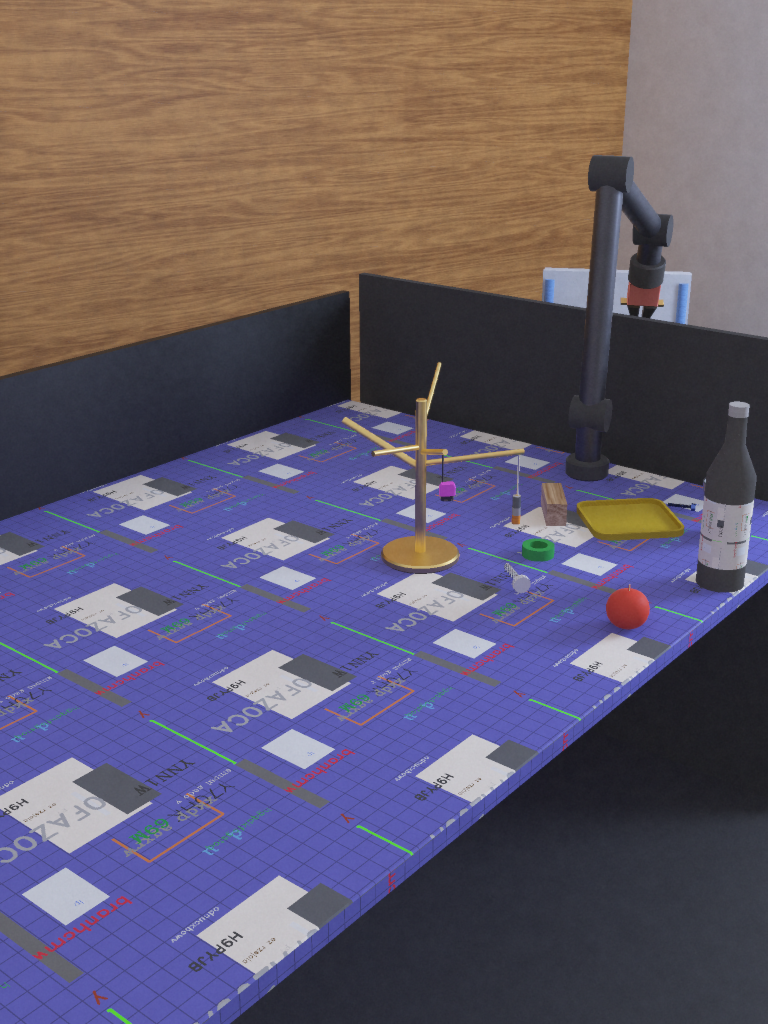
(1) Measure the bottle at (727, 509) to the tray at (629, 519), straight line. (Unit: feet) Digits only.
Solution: 1.1
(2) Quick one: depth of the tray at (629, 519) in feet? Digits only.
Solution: 7.3
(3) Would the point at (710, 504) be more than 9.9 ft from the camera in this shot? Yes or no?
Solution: no
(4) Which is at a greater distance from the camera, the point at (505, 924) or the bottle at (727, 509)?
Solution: point at (505, 924)
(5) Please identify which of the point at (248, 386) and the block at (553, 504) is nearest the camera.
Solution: block at (553, 504)
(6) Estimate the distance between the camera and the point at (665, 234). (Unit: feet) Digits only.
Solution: 8.2
